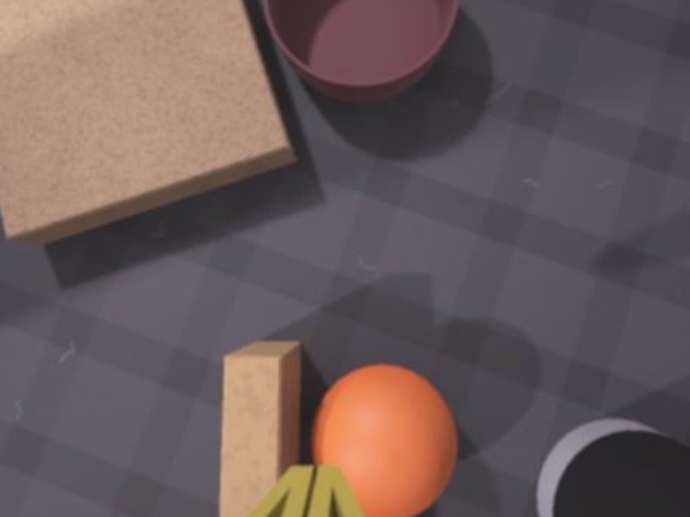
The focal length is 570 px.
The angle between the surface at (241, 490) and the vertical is 90 deg.
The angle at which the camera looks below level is 86 deg.
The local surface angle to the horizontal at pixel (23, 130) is 0 deg.
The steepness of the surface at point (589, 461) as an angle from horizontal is 90 deg.
